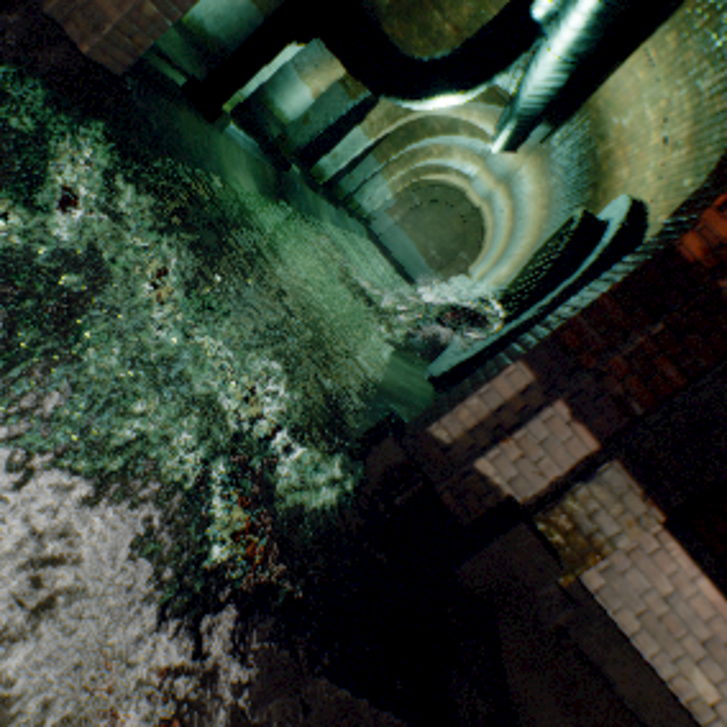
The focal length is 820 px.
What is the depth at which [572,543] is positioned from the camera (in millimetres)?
4869

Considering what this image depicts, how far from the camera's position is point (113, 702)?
112 inches

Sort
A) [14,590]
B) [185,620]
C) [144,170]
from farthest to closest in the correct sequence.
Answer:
[144,170] → [14,590] → [185,620]

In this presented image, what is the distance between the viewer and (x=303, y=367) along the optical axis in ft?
21.8

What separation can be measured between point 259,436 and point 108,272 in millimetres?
1265

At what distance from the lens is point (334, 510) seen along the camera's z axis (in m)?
4.40

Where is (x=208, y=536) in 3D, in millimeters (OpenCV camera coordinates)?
(-591, 637, 3032)

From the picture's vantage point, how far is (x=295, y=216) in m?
15.0

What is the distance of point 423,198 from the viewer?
128 ft

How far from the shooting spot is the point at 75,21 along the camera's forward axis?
492 centimetres

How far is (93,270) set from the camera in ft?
14.0

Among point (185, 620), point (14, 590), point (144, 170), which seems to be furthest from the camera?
point (144, 170)

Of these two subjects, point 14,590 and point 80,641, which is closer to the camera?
point 80,641

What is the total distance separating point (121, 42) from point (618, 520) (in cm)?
424

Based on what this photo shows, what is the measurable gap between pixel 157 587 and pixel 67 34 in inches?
149

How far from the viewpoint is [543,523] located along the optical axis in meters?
4.87

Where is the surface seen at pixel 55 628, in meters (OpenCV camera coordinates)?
(-1.10, 0.94, 2.83)

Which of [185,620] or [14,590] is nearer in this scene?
[185,620]

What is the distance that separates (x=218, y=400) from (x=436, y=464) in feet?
4.55

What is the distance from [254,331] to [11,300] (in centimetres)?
314

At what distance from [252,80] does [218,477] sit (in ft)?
25.0

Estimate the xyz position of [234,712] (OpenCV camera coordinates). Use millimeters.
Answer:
(-457, 1175, 2819)
